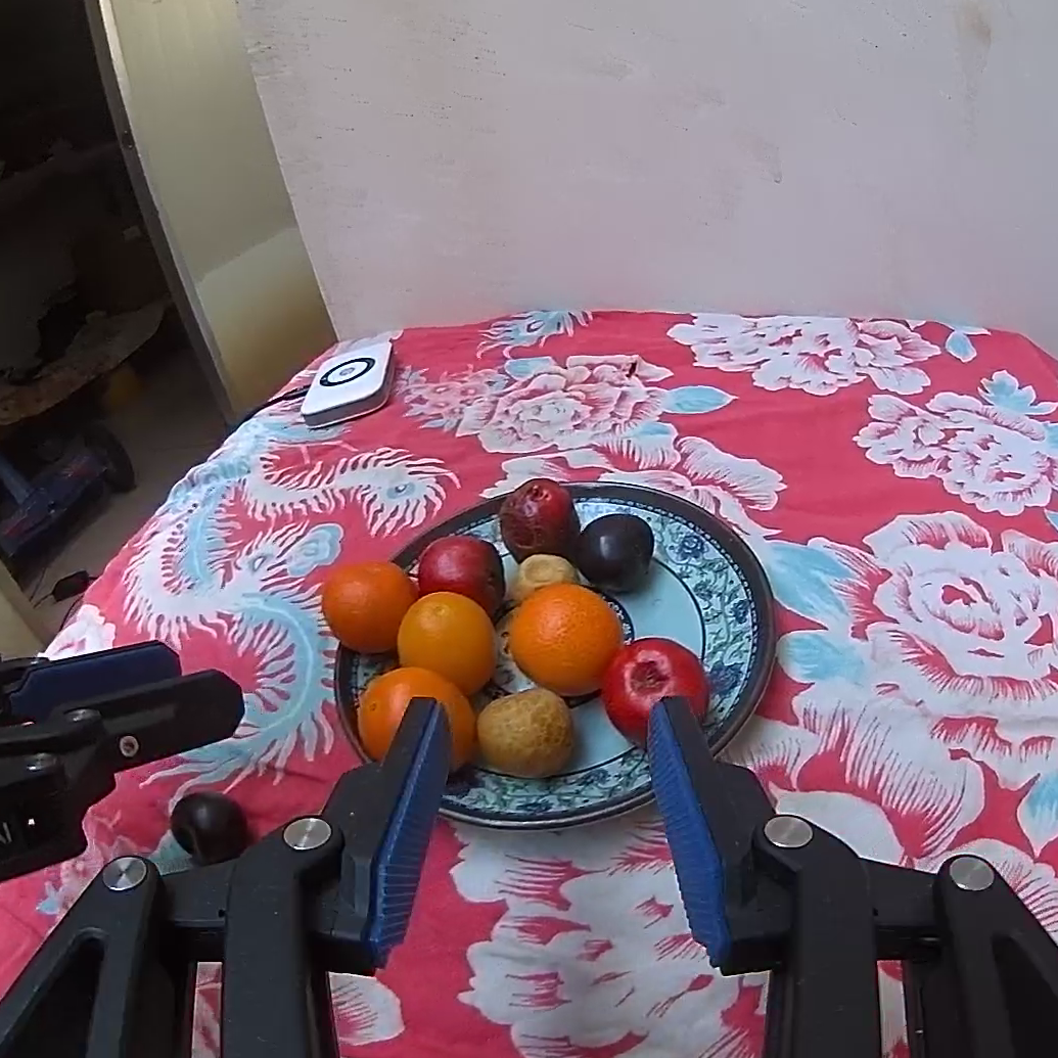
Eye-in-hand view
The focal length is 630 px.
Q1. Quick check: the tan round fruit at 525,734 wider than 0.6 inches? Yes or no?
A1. Yes

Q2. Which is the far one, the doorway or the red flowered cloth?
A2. Between the doorway and the red flowered cloth, the object deeper in the scene is the doorway.

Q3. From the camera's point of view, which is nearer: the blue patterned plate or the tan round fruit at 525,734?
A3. Comparing the blue patterned plate and the tan round fruit at 525,734, the smaller distance from the camera belongs to the tan round fruit.

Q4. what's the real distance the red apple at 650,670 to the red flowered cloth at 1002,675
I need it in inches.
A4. The direct distance between the red apple at 650,670 and the red flowered cloth at 1002,675 works out to 4.8 inches.

